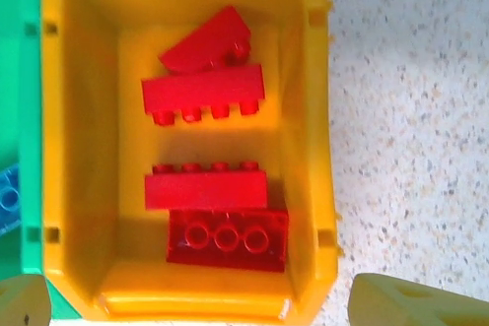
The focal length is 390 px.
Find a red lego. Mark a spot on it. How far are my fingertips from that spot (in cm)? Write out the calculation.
Where the fingertips would meet: pixel (198, 292), depth ≈ 9.3 cm
Red lego: pixel (218, 44), depth ≈ 20.2 cm
Forward = object depth − fingertip depth = 20.2 − 9.3 = 10.9 cm
Right of the fingertips ≈ 1.2 cm
Down from the fingertips ≈ -9.0 cm
Straight-line distance = √(forward² + right² + down²) = √(10.9² + 1.2² + (-9.0)²) = 14.2 cm
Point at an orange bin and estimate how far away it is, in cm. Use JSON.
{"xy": [119, 3], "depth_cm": 19.8}
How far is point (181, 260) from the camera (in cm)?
21.2
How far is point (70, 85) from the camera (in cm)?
16.8
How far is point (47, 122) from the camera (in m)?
0.16
